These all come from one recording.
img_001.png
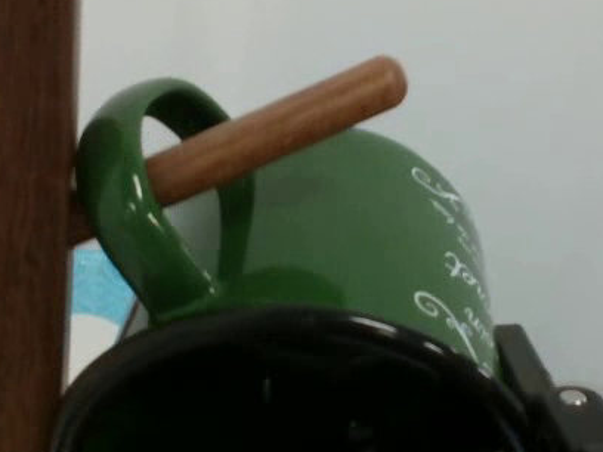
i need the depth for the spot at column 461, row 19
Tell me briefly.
Roughly 670 millimeters.
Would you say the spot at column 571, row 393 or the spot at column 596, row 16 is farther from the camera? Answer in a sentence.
The spot at column 596, row 16 is farther.
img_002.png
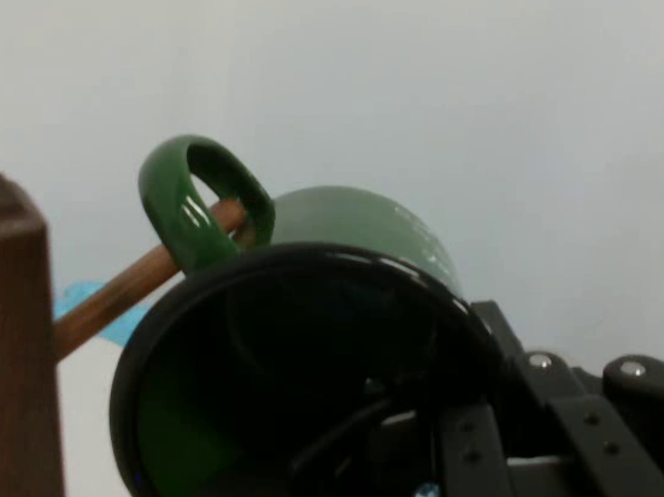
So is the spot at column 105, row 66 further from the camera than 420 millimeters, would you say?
Yes.
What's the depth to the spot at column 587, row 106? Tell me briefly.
About 684 millimeters from the camera.
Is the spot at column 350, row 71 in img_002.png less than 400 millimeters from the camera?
No.
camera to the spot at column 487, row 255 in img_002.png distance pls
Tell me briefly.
Approximately 789 millimeters.
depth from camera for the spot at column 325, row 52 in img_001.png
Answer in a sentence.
It's 704 millimeters away.
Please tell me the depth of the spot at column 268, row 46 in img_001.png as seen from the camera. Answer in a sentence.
I'd say 708 millimeters.
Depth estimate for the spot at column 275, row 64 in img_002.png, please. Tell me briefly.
Close to 720 millimeters.
